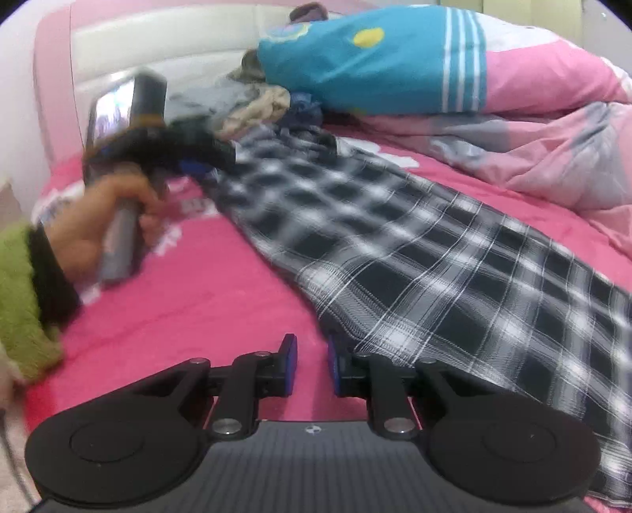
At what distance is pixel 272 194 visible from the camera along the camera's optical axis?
0.318m

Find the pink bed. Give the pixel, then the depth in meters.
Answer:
(190, 316), 0.201 meters

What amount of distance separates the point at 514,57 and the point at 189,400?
1.806ft

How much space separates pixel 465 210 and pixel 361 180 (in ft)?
0.424

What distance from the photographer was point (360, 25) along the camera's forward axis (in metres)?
0.408

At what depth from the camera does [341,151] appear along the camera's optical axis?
1.297 feet

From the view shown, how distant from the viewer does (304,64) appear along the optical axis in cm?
46.7

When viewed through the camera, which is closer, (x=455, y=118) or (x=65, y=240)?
(x=65, y=240)

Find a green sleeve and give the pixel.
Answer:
(20,300)

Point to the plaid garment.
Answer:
(454, 276)

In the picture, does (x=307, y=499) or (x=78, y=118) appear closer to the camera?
(x=307, y=499)

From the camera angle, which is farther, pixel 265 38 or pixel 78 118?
pixel 78 118

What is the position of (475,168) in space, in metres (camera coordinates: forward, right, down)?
(0.382, 0.246, -0.148)

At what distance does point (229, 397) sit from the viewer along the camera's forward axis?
0.068 metres

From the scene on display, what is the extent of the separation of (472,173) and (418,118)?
14.2cm

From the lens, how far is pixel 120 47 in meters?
0.557

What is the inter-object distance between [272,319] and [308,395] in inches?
2.51

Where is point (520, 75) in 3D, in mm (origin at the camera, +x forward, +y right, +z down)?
(300, 320, -294)

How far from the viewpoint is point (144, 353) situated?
0.169m

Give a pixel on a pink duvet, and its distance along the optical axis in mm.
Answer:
(553, 158), 296 mm

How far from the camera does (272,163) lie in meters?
0.379
